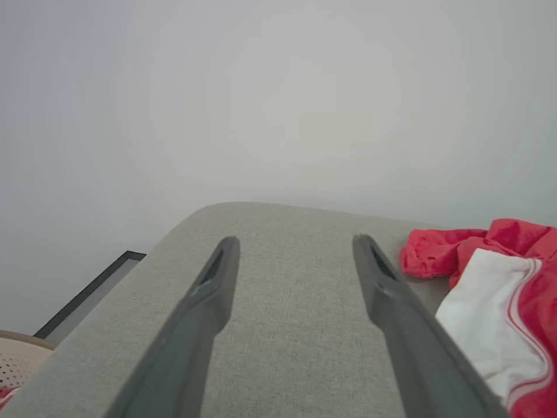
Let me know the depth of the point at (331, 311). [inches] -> Around 11.0 inches.
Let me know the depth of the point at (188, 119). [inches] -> Around 23.5 inches.
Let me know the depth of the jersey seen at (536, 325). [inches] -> Around 7.9 inches.
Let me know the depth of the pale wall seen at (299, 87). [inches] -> Around 19.8 inches.
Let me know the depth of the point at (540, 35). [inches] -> Around 14.9 inches.
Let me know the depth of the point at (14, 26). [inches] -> Around 20.7 inches.
